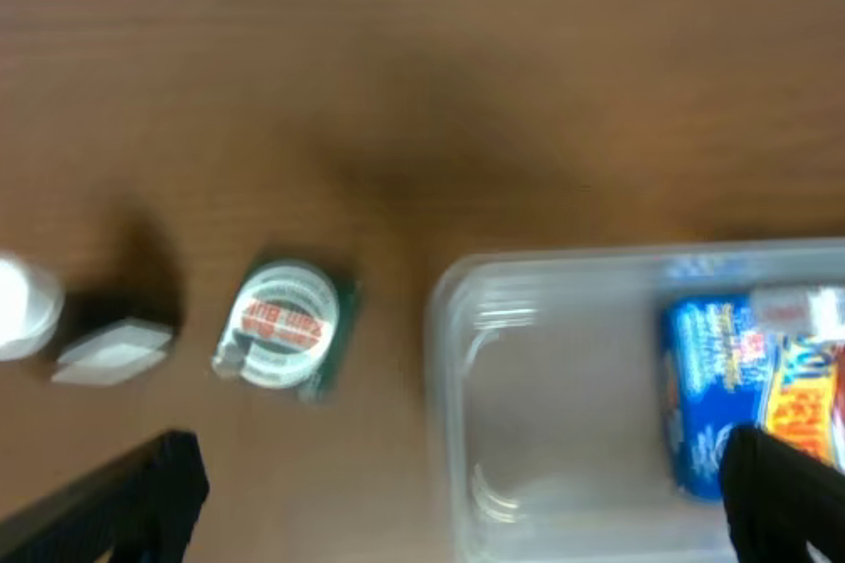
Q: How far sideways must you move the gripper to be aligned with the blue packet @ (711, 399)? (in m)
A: Looks like 0.133 m right.
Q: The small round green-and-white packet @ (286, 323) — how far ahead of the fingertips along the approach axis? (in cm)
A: 17.1 cm from the fingertips.
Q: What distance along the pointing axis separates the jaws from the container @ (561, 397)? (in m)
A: Something like 0.171 m.
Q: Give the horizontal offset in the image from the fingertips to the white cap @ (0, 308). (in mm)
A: Should be 167 mm left.
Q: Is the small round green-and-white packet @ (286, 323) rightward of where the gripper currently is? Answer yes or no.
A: No.
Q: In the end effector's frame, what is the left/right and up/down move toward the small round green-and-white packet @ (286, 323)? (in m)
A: Shift 0.086 m left and 0.082 m down.
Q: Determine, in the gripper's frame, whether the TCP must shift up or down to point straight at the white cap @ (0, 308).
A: Shift down.
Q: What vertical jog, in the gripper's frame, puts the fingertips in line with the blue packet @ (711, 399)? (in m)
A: Shift 0.113 m down.
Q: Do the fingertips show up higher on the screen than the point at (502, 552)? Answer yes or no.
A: Yes.
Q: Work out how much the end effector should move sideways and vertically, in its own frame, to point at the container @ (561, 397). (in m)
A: It's 0.063 m right and 0.131 m down in the gripper's frame.
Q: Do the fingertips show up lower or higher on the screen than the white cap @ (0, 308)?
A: In the picture, the fingertips appear lower than the white cap @ (0, 308).
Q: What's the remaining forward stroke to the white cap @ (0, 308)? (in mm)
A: About 102 mm along the axis.
